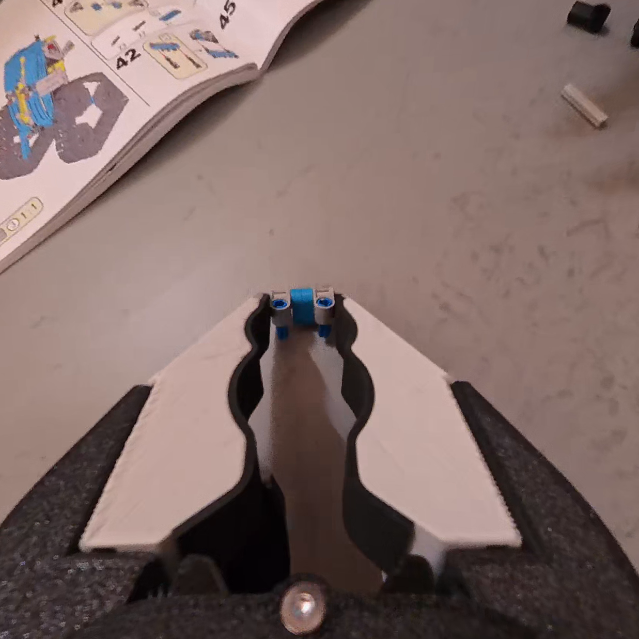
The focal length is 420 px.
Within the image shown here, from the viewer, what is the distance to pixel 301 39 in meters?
0.218

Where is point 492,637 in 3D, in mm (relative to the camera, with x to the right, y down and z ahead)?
(20, 38, 48)

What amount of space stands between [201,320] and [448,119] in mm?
142

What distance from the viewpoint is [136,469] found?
0.071m

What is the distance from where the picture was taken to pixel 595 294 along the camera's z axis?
0.161m

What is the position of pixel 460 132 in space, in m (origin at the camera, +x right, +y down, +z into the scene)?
(0.062, -0.082, 0.191)

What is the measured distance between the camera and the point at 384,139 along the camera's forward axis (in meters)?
0.193

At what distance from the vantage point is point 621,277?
162 millimetres

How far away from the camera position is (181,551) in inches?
2.39

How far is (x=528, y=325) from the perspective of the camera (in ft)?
0.520

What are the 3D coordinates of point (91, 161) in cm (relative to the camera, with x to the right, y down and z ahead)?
(-10.3, -7.0, 18.7)

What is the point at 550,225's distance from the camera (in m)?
0.172

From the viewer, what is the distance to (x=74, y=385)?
6.38 inches
